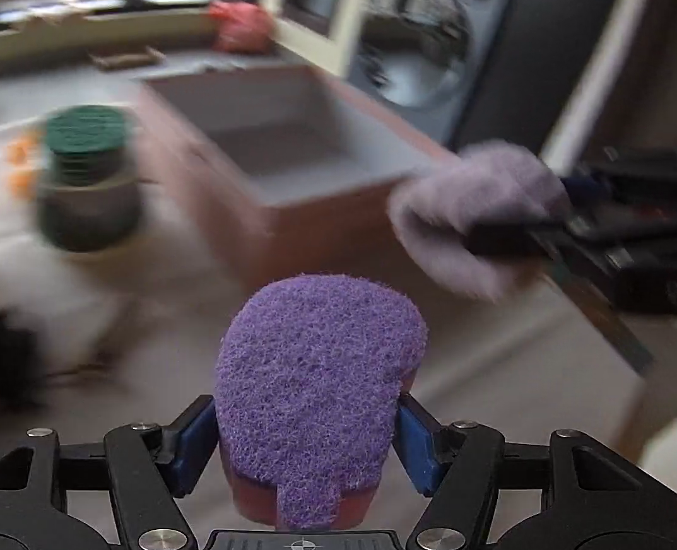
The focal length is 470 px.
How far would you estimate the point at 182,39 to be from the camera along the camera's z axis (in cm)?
200.7

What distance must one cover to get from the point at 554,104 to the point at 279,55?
142.5 centimetres

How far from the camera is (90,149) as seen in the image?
8.90 inches

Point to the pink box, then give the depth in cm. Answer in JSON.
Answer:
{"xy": [300, 151], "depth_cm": 41.4}

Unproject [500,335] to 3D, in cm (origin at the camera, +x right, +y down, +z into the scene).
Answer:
(11.3, 4.1, 31.4)

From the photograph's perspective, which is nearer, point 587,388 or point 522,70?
point 587,388

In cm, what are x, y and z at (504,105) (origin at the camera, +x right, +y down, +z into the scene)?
(54.5, -55.0, 139.4)

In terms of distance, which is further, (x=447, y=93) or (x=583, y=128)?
(x=447, y=93)

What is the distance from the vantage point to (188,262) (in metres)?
0.285

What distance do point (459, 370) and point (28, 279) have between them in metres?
0.269

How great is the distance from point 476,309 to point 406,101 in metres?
1.524

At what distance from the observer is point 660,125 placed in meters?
1.197

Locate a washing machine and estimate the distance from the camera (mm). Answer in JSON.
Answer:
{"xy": [433, 43], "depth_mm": 1502}

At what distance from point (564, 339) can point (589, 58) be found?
3.840ft

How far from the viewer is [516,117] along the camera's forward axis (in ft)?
4.512

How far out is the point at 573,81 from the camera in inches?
46.32

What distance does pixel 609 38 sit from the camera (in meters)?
1.030

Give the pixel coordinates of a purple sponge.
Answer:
[319, 371]

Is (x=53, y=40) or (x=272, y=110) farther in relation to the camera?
(x=53, y=40)

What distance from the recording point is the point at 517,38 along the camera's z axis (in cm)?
127.1
